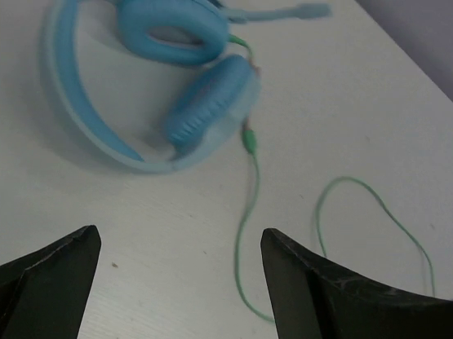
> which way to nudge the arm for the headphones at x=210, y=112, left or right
Right, that's it.
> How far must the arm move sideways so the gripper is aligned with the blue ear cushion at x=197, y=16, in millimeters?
Looks like 10 mm right.
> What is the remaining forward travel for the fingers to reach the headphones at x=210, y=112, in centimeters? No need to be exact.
16 cm along the approach axis.
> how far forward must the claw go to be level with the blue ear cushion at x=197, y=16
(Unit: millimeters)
Close to 239 mm.
